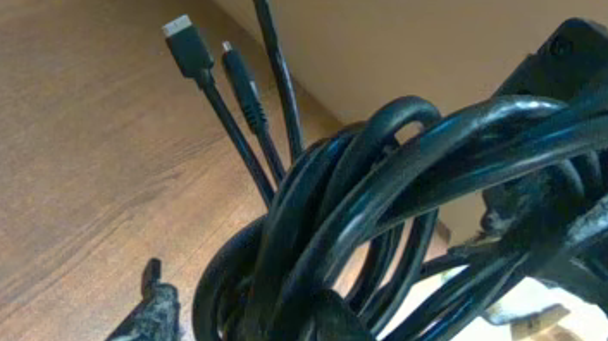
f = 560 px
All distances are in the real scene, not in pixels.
how far between the spot at (57, 100) and the spot at (536, 150) -> 59.9 cm
Would the spot at (390, 195) be more than 8 cm from the camera in this shot? -> yes
The spot at (57, 100) — depth? -> 60.7 cm
